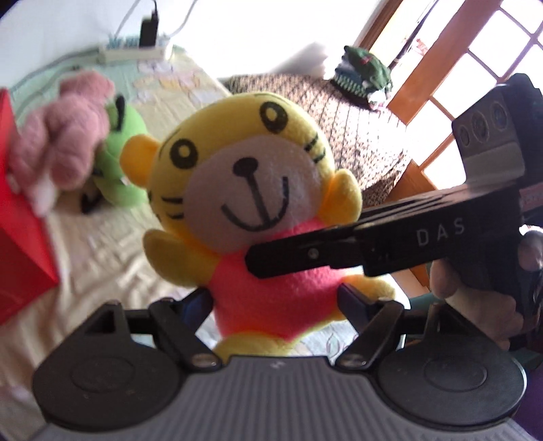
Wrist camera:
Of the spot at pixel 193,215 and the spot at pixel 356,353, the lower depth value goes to the spot at pixel 356,353.
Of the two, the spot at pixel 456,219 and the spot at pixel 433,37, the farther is the spot at pixel 433,37.
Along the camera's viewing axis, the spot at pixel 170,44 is 42 centimetres out.
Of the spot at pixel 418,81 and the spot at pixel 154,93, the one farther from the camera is the spot at pixel 418,81.
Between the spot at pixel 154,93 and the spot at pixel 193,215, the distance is 38 centimetres.
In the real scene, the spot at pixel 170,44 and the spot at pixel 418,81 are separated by 117 centimetres, point to point.
